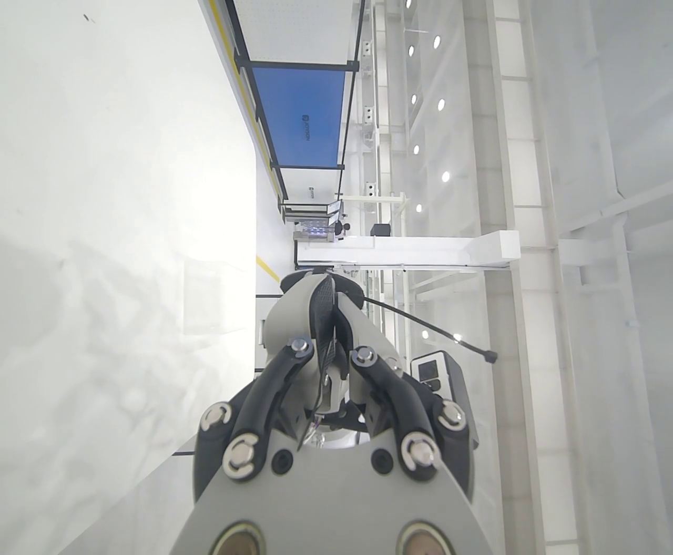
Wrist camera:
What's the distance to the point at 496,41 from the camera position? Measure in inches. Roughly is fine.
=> 136 inches
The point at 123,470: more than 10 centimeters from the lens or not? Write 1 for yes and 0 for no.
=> 1
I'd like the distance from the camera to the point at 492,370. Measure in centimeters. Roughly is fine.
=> 323 centimeters
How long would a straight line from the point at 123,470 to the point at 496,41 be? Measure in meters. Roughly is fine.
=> 5.61 meters
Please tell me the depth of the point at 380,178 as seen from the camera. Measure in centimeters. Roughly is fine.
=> 456 centimeters
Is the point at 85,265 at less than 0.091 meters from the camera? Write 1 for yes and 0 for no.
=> 0
